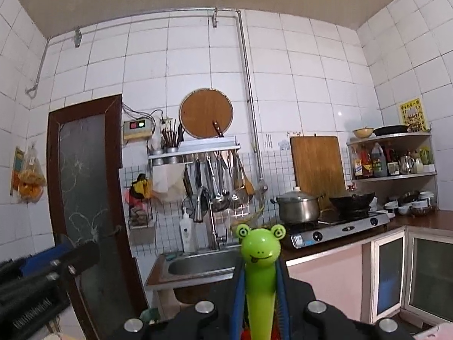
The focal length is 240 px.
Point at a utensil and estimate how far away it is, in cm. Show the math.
Pixel: (297, 207)
Opposite edges: (279, 216), (317, 198)
Size in the image = √((317 - 279)² + (216 - 198)²) = 42 px
Actual size ≈ 24.1 cm
Distance = focal length × actual size / size in the image = 240 × 24.1 / 42 = 137.7 cm
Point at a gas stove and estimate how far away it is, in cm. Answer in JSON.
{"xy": [331, 226], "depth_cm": 124.2}
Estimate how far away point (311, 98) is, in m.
1.761
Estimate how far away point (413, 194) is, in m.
1.679
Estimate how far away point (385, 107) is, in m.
1.916
